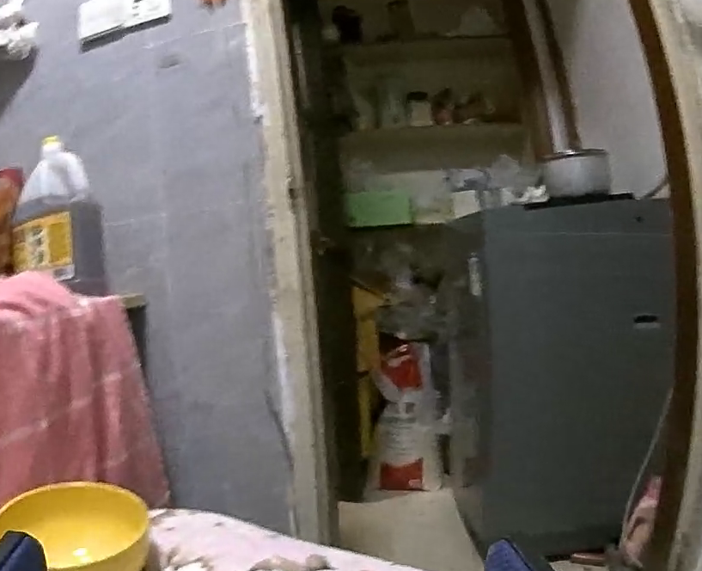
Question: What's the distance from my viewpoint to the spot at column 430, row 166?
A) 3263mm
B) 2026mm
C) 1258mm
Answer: B

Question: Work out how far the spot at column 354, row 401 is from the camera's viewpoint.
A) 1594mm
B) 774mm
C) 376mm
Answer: A

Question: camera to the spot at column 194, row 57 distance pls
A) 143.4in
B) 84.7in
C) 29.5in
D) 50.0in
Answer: C

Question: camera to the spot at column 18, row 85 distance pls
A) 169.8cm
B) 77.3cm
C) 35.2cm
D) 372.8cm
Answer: B

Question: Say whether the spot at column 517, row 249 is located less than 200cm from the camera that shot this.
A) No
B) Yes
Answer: B

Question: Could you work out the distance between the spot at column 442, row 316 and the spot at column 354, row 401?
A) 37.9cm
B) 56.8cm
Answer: A

